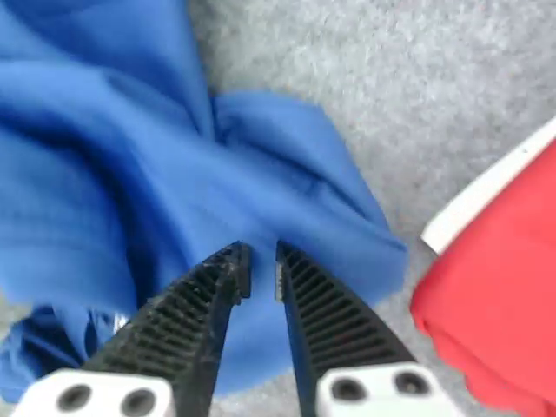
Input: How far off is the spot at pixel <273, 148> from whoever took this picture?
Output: Depth: 14.0 cm.
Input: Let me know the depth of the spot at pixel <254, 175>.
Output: The spot at pixel <254, 175> sits about 12.7 cm away.
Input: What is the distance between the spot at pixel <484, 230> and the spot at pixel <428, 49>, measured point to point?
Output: Around 6.4 cm, point to point.
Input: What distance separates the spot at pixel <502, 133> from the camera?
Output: Somewhere near 14.5 cm.
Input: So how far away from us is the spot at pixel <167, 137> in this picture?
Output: The spot at pixel <167, 137> sits about 12.4 cm away.
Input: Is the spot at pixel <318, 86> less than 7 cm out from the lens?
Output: No.
